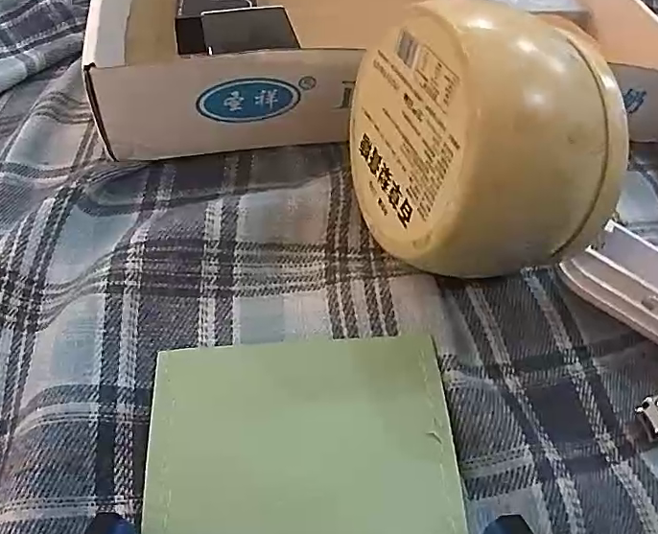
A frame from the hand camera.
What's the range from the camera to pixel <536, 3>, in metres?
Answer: around 0.261 metres
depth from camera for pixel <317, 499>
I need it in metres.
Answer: around 0.116 metres
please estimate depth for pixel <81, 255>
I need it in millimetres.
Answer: around 161 millimetres
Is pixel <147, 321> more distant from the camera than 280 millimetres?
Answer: no
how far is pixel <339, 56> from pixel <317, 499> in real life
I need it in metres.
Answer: around 0.125 metres
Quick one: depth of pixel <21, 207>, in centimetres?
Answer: around 17.7 centimetres
